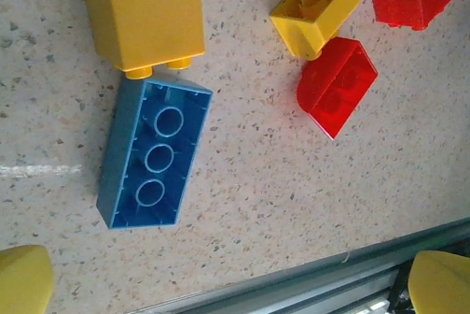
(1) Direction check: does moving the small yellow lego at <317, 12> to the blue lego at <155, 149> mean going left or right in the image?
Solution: left
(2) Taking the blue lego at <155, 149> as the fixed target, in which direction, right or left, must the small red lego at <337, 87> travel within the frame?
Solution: left
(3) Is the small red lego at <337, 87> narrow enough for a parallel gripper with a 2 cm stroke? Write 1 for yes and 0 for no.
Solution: 0
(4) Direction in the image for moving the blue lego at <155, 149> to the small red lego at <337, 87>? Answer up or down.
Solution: up
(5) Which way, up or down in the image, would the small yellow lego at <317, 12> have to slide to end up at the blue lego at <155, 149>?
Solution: down
